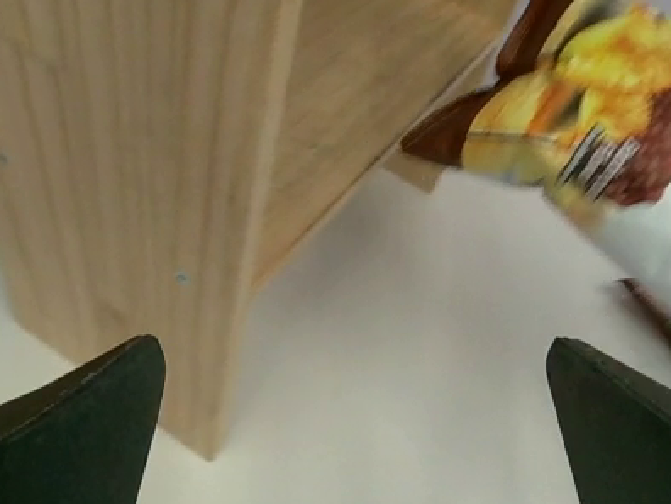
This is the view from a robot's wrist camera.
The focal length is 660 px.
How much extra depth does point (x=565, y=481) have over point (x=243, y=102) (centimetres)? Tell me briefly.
30.1 centimetres, approximately.

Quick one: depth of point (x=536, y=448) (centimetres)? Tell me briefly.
I'd say 56.8 centimetres.

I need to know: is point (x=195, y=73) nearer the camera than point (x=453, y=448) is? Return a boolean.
true

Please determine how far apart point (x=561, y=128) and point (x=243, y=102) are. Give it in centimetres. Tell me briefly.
Estimated: 17.4 centimetres.

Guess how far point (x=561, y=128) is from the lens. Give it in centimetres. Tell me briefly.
Roughly 33.7 centimetres from the viewpoint.

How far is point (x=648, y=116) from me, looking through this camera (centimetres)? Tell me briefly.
Estimated at 32.5 centimetres.

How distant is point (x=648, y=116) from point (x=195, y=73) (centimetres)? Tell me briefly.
My estimate is 22.2 centimetres.

